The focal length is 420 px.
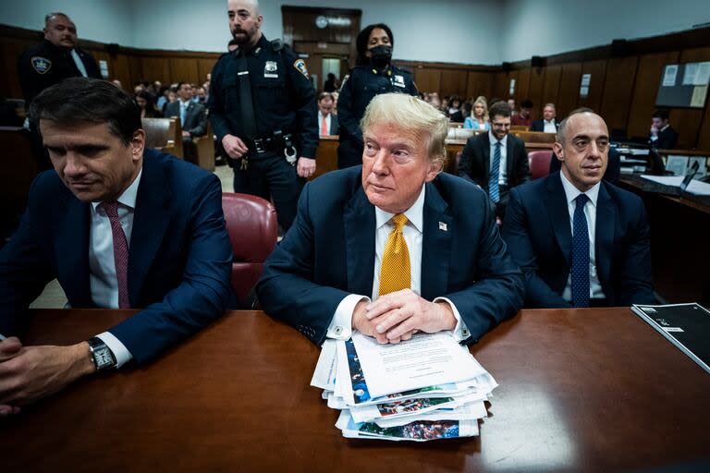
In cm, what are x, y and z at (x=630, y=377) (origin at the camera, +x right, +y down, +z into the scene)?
(63, 32, 95)

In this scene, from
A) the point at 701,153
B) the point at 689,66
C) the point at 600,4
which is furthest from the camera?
the point at 600,4

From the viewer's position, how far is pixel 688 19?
6820mm

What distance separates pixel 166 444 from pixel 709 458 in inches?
38.2

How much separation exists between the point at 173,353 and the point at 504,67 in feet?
48.6

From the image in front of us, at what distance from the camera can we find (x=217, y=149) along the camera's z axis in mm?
9234

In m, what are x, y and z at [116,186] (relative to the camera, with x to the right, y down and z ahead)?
(-0.73, -0.15, 1.27)

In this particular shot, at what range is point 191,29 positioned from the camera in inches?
520

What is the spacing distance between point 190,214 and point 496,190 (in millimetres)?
3245

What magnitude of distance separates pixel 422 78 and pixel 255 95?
12.8 meters

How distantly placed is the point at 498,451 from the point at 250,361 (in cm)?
57

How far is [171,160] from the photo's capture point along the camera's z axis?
4.79 ft

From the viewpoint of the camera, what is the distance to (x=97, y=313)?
3.83ft

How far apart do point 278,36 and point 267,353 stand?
1387 centimetres

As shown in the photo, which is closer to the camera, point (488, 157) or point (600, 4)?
point (488, 157)

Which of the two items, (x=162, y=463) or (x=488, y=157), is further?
(x=488, y=157)

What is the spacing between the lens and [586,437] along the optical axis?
783mm

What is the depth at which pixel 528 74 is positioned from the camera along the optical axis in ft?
40.3

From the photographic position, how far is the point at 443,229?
1.34 meters

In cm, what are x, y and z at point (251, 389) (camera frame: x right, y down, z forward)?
(-22, 33, 89)

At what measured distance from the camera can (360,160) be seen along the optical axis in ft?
11.5

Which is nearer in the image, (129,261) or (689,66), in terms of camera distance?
(129,261)

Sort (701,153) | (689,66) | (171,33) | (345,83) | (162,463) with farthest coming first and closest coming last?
(171,33) → (689,66) → (701,153) → (345,83) → (162,463)
